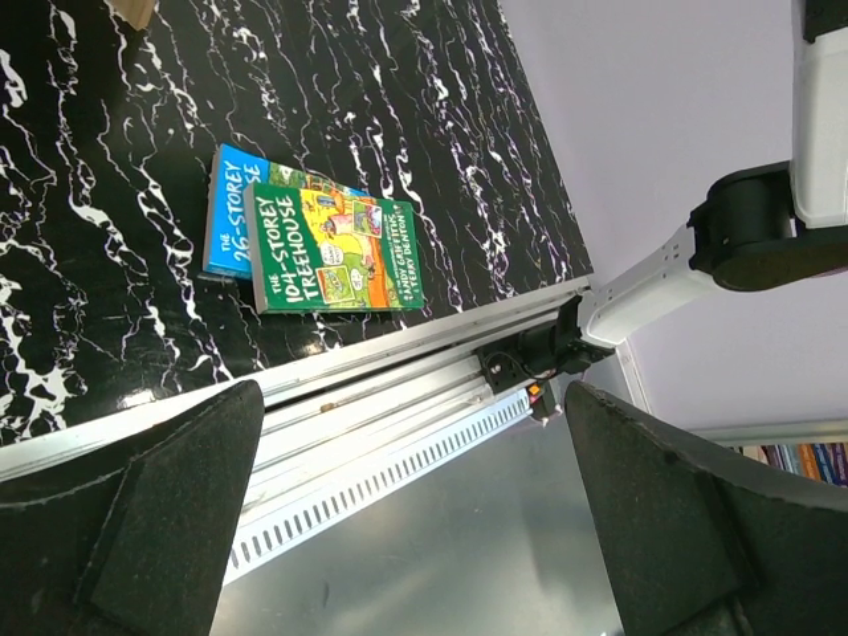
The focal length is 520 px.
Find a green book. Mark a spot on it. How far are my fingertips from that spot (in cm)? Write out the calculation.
Where the fingertips would meet: at (419, 390), depth ≈ 14.9 cm
Green book: at (327, 252), depth ≈ 54.6 cm
Forward = object depth - fingertip depth = 54.6 - 14.9 = 39.7 cm
Right of the fingertips ≈ -10.2 cm
Down from the fingertips ≈ -9.4 cm
Total distance = √(forward² + right² + down²) = √(39.7² + (-10.2)² + (-9.4)²) = 42.1 cm
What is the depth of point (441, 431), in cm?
64.4
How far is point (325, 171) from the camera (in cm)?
62.6
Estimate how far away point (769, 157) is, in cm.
76.3
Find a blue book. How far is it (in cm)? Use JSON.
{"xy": [236, 168], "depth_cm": 52.5}
